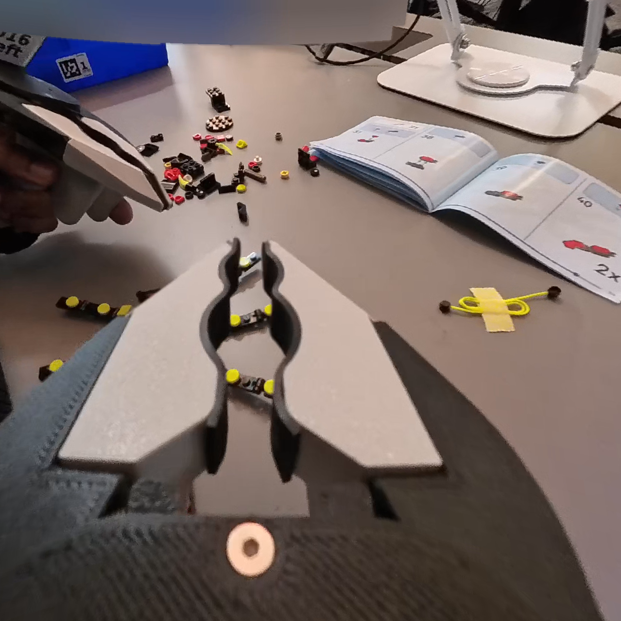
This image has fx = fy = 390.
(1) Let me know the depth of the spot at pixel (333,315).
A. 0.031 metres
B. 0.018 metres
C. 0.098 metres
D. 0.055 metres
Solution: C
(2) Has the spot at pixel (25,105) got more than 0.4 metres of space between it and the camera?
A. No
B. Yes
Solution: A
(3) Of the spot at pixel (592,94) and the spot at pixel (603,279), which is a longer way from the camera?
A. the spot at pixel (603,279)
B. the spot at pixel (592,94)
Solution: B
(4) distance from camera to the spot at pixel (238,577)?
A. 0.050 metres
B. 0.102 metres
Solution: A
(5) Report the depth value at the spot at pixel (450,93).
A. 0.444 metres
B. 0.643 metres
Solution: A
